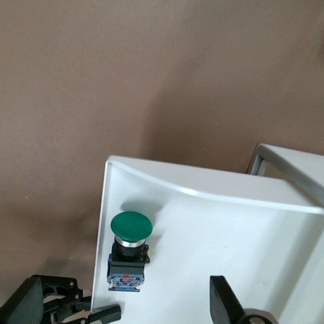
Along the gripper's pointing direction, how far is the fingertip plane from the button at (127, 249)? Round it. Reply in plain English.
Ignoring sideways offset, the button at (127, 249) is ahead of the fingertips along the gripper's axis by 8 centimetres.
